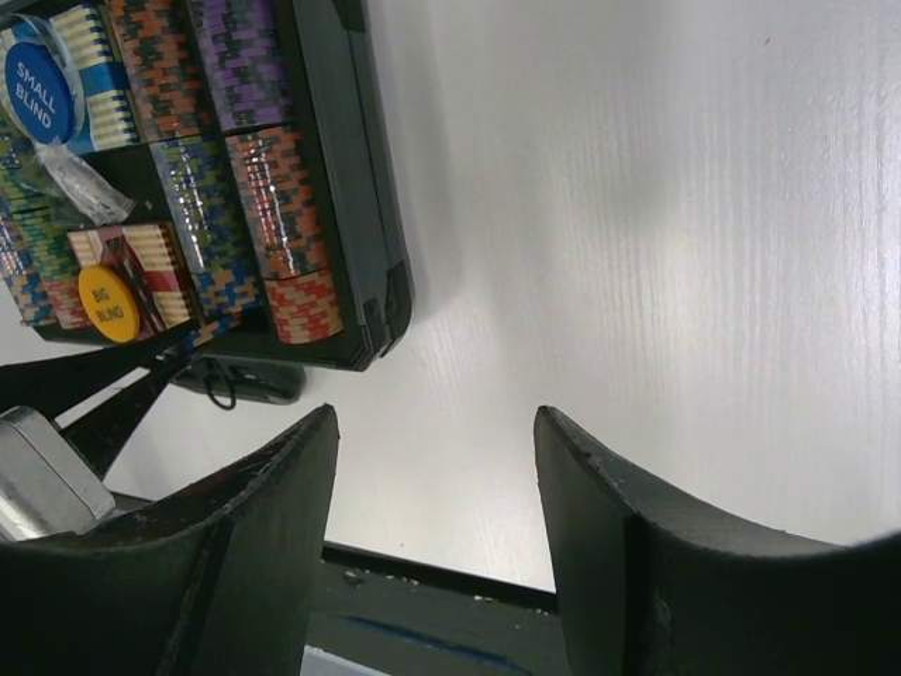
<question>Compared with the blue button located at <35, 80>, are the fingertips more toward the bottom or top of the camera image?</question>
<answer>bottom</answer>
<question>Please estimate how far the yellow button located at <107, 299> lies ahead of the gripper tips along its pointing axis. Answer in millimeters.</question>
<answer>149 millimeters</answer>
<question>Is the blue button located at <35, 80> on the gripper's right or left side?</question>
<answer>left</answer>
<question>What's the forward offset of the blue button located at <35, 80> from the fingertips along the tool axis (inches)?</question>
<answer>7.9 inches</answer>
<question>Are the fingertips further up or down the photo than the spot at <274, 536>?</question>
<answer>up</answer>
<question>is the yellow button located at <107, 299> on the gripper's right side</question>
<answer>no</answer>
